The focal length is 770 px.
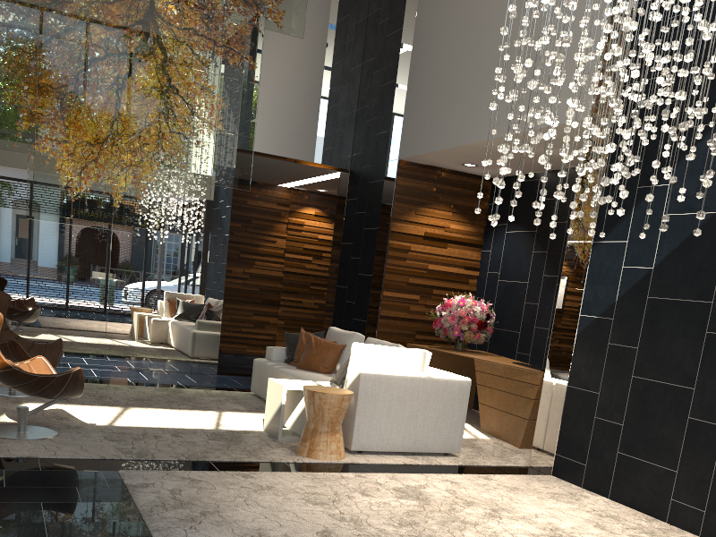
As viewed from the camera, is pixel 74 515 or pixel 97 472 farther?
pixel 97 472

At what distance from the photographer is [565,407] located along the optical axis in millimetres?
6084

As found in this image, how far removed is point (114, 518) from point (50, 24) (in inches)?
236

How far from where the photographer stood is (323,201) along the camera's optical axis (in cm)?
1360

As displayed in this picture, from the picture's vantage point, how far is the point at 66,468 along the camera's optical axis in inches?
181

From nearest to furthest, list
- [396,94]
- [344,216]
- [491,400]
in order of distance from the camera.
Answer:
[491,400] → [396,94] → [344,216]

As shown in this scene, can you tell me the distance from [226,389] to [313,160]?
3305 mm

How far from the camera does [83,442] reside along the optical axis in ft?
17.4

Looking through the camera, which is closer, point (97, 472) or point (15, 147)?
point (97, 472)

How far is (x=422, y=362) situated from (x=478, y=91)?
115 inches

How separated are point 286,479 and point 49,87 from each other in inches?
206

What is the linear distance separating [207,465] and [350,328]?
503cm

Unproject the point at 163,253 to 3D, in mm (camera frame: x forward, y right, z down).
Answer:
(9595, -2363, -166)

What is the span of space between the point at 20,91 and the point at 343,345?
403 centimetres

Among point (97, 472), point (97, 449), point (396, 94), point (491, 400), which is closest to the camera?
point (97, 472)

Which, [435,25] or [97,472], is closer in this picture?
[97,472]

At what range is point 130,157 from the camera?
28.0ft

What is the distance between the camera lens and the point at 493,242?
31.7ft

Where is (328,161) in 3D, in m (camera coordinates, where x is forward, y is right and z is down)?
(10.46, -0.39, -1.33)

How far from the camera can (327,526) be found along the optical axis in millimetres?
4011

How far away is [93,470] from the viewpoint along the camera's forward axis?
4.63m

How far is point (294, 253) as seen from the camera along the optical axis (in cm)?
1341

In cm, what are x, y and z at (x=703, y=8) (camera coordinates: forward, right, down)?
(557, 225, -164)
